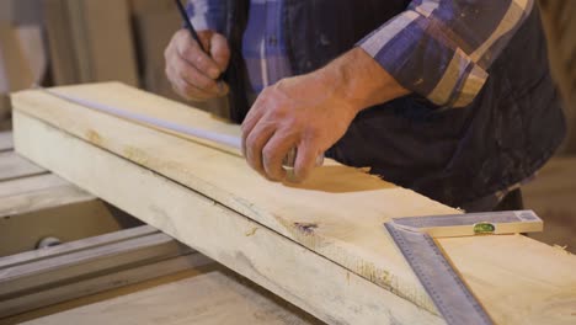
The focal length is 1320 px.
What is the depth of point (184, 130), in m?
1.709
